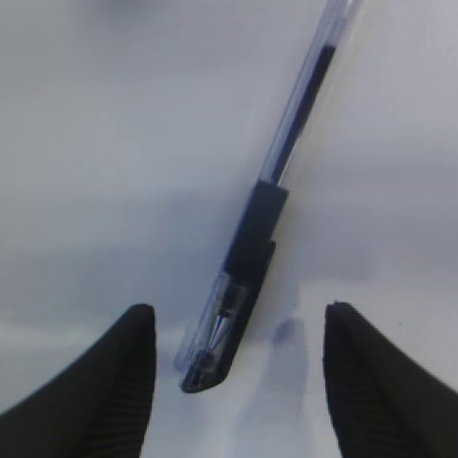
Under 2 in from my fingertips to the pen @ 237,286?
Yep.
